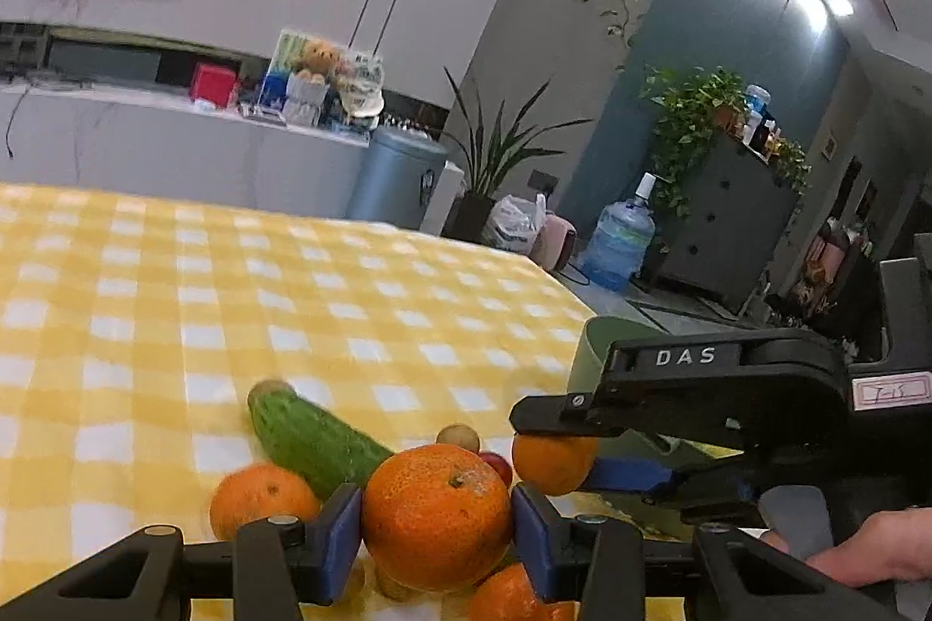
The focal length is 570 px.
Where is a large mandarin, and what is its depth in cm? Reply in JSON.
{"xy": [436, 515], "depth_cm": 13.0}
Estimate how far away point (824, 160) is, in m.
3.434
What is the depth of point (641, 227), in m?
2.383
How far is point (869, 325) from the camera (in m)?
4.439
